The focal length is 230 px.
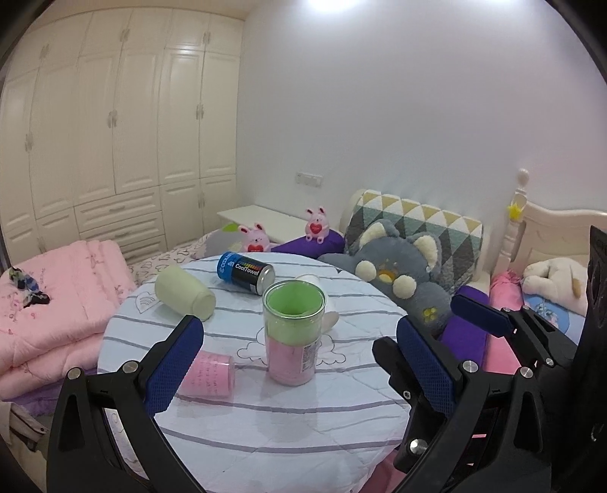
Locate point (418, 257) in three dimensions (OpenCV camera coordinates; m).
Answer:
(0.479, 0.033, 0.848)

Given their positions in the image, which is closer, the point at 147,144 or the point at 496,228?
the point at 496,228

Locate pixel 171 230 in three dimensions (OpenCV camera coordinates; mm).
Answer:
(-1130, -168, 1876)

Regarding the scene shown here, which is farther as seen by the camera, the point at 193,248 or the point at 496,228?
the point at 193,248

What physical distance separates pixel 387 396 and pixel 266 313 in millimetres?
197

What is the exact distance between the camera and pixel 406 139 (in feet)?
3.403

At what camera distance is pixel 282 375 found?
0.871 feet

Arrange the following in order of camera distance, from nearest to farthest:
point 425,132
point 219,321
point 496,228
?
point 219,321
point 496,228
point 425,132

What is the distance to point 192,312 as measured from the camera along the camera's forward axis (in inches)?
13.67

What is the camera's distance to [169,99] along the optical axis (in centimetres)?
143.9

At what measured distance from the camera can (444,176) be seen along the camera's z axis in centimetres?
95.8

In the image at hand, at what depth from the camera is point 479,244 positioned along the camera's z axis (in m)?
0.771

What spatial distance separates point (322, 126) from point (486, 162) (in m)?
1.027

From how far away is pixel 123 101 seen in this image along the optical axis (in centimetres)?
115.3

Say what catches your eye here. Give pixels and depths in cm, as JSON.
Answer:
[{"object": "blue can", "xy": [246, 272], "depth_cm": 44.7}, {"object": "green-and-pink cup", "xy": [294, 333], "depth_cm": 22.9}, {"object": "cream cup", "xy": [184, 292], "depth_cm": 35.7}, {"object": "pink cup", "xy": [208, 375], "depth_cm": 22.7}, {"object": "round table", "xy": [265, 428], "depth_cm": 20.8}]

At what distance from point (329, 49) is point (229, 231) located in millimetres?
1427

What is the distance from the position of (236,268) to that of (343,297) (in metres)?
0.224

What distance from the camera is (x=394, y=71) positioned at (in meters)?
0.929
